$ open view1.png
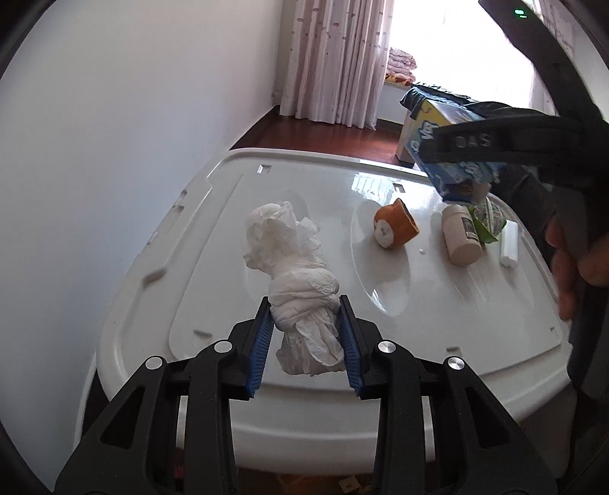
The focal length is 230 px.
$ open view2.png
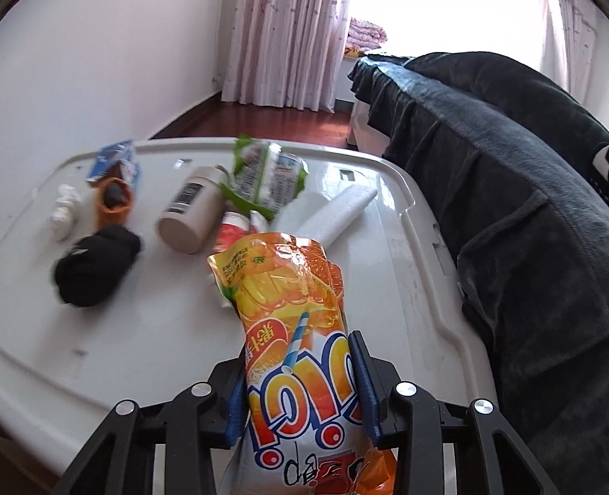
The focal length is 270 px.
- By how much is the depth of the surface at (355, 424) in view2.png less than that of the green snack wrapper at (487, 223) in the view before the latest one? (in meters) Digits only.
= 0.193
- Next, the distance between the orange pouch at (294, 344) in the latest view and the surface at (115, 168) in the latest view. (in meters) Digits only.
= 0.277
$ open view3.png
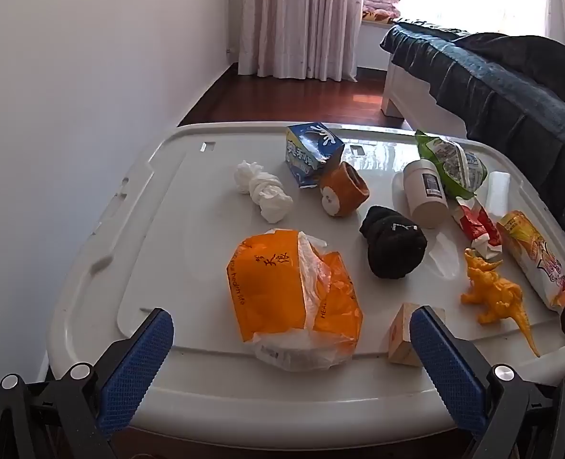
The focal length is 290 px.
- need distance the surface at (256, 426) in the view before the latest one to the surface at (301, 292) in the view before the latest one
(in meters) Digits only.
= 0.057
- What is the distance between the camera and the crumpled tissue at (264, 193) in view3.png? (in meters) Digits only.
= 0.303
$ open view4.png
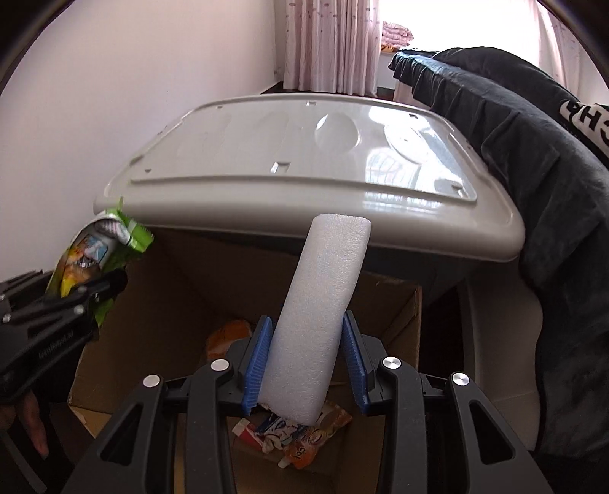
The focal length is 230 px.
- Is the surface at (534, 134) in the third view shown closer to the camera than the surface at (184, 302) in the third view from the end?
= No.
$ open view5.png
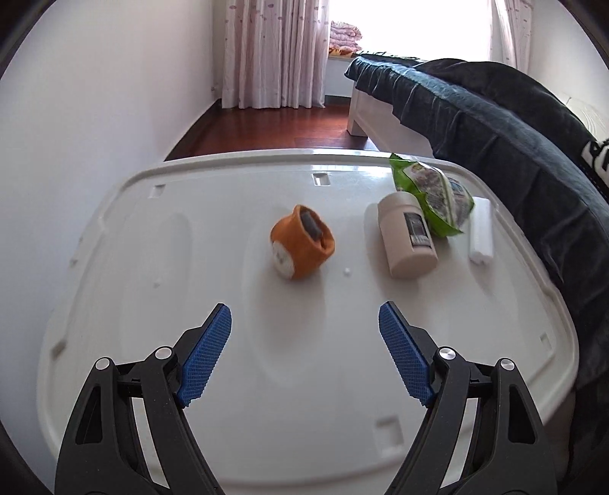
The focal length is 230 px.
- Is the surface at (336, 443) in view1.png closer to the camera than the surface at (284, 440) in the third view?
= Yes.
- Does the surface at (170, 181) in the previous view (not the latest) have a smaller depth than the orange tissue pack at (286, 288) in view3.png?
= No.
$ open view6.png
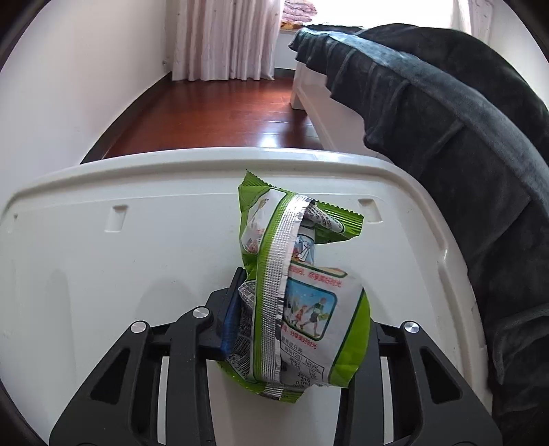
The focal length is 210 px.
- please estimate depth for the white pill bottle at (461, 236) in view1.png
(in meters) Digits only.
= 0.246
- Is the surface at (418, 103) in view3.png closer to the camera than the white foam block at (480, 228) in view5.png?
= No.
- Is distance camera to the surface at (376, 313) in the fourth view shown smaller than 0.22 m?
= No.
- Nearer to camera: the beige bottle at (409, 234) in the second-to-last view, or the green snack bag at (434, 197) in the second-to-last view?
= beige bottle
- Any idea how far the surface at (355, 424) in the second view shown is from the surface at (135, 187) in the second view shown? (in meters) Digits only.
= 0.345
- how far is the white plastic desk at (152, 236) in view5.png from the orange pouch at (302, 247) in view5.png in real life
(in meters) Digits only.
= 0.170
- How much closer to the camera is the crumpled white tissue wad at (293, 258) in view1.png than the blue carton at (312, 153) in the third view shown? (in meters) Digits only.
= 0.203
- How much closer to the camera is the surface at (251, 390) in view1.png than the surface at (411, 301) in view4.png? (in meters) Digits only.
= 0.164
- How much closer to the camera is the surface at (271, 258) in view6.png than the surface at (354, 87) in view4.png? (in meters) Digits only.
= 1.441
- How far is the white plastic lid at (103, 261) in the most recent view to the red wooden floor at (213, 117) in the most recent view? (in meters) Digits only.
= 1.054
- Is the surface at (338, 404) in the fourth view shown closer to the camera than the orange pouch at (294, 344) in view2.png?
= No.
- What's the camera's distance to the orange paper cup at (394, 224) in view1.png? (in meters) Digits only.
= 0.249
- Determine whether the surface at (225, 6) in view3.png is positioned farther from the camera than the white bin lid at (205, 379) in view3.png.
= Yes.
